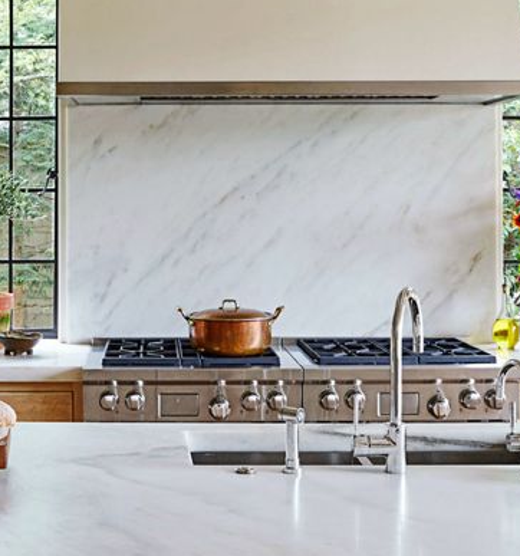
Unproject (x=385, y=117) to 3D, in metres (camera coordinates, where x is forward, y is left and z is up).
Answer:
(4.98, -0.48, 0.62)

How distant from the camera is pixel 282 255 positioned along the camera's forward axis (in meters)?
4.95

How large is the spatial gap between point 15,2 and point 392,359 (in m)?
3.01

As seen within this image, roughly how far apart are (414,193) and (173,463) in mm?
2634

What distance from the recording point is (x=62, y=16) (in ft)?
14.4

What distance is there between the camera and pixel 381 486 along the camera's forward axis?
2373mm

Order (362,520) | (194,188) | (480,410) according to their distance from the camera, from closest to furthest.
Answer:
(362,520), (480,410), (194,188)

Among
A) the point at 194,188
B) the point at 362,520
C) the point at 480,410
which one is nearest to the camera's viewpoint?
the point at 362,520

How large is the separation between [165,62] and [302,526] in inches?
104

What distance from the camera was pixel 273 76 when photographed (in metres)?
4.41

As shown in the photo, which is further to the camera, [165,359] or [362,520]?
[165,359]

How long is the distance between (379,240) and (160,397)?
51.2 inches

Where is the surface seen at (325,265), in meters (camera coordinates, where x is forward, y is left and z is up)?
(4.97, -0.25, 0.05)

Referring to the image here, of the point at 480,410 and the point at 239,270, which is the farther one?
the point at 239,270

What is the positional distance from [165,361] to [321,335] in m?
0.91

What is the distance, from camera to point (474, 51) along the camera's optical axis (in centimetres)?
449

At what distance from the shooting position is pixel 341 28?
14.7ft

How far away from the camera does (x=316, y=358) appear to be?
169 inches

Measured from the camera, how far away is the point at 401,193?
499 cm

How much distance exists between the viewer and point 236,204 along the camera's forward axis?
195 inches

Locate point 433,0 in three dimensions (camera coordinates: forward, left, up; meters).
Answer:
(4.51, -0.60, 0.96)

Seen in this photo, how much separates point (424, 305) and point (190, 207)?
3.29 feet
